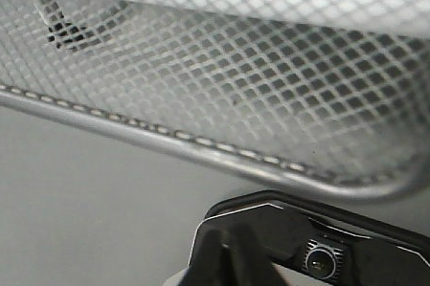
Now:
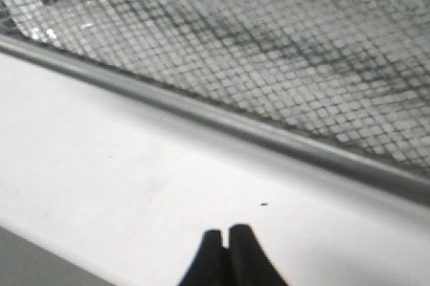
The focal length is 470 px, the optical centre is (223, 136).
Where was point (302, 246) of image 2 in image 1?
out of view
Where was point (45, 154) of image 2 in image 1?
out of view
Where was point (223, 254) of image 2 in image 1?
on the gripper
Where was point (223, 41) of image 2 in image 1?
out of view
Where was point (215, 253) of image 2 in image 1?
on the gripper
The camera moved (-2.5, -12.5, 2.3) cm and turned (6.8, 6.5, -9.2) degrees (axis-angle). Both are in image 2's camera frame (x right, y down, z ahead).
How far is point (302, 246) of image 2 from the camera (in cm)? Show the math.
In image 1: out of view, so can't triangulate
Estimated depth ≈ 19.9 cm
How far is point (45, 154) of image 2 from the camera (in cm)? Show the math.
In image 1: out of view, so can't triangulate
Estimated depth ≈ 24.4 cm
